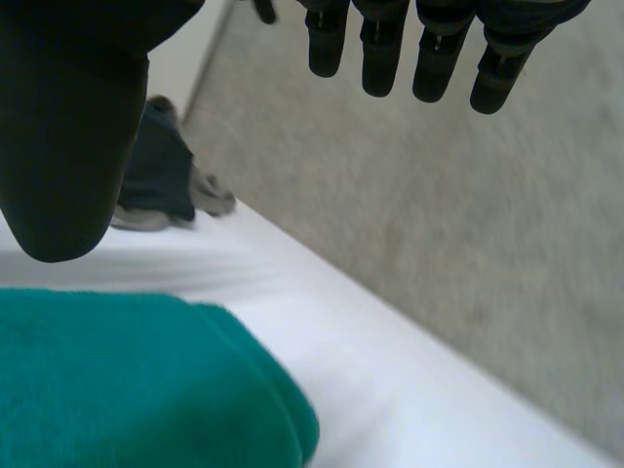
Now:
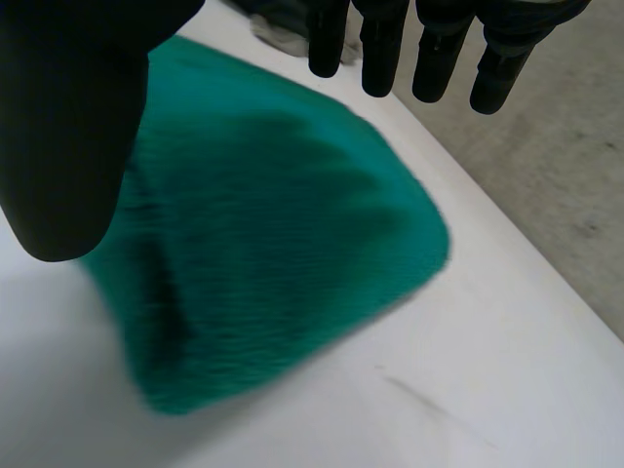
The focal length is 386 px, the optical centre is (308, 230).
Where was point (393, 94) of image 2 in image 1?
[278, 227]
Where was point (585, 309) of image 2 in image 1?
[505, 395]
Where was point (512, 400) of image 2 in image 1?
out of view
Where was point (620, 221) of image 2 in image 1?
[501, 301]
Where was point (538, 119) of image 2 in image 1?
[404, 226]
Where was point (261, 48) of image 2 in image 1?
[116, 236]
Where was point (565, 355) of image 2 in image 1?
out of view
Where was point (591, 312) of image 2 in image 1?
[511, 396]
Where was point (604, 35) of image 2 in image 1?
[427, 152]
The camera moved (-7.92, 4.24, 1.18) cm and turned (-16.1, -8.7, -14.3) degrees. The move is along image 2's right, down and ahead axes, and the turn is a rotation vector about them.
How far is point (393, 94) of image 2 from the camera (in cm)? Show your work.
In image 1: (278, 227)
Lens distortion: small
With the camera's turn undone = (278, 227) rotated by (16.1, 8.7, 14.3) degrees = (352, 116)
Shift in x = 352 − 393 = -41 px
Pixels from centre = 352 − 308 = 44 px
Depth = (focal length × move right − pixels from centre × move ahead) / shift = (386 × (-7.92) − 44 × 1.18) / (-41) = (-3057.12 − 51.92) / (-41) = -3109.04 / (-41) = 75.8 cm
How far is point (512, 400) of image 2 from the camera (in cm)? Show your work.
In image 1: out of view, so can't triangulate
Depth ≈ 25.4 cm
